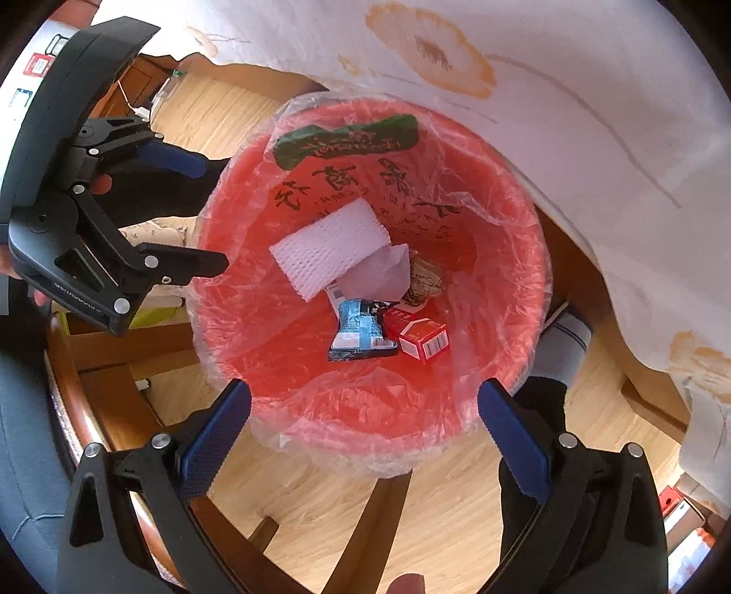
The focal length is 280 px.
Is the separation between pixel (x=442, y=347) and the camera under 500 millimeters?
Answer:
yes
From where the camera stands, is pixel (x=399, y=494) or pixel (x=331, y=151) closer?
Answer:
pixel (x=331, y=151)
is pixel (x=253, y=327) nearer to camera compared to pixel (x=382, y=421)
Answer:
no
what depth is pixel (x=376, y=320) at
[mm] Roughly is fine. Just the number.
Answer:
314
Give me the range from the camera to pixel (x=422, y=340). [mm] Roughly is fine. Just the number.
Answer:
290
